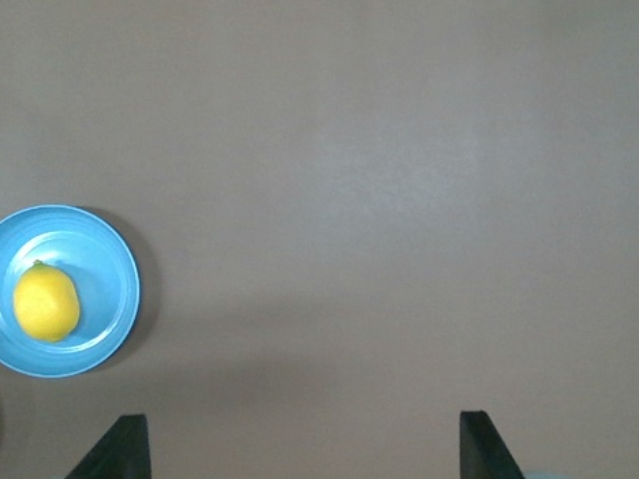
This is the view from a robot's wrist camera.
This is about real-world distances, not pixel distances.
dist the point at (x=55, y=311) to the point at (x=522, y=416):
55.5 cm
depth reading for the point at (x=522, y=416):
64.0 cm
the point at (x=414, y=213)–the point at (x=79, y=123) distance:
41.6 cm
